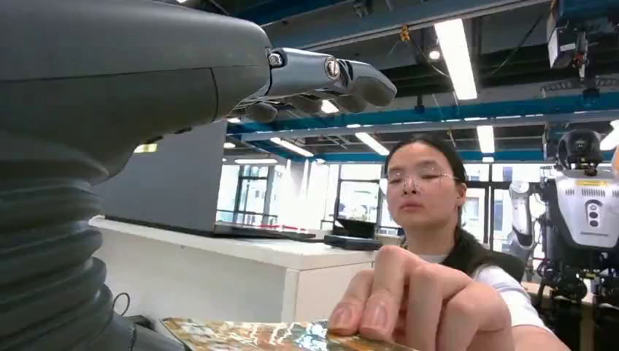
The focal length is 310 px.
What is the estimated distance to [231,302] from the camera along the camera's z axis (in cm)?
36.4

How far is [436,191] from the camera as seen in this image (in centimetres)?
62.5

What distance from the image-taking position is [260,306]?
341 mm

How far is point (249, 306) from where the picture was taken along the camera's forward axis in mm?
350
